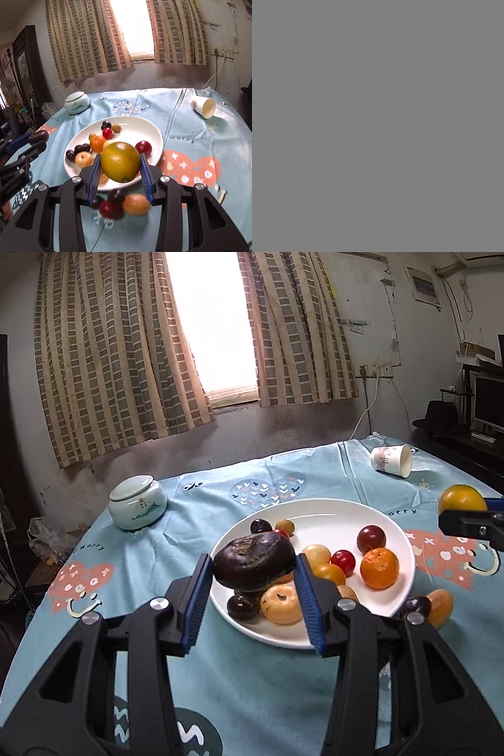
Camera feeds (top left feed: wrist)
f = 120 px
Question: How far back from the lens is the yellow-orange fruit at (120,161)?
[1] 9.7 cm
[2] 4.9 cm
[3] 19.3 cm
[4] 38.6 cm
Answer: 1

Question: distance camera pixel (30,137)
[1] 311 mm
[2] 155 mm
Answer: 2

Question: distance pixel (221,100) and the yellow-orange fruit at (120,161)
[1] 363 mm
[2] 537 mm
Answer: 2

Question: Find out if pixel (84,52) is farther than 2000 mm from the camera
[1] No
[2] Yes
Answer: 1

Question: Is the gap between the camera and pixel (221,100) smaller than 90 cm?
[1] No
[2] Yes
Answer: 2

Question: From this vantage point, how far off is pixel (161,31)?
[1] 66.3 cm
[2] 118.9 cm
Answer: 1

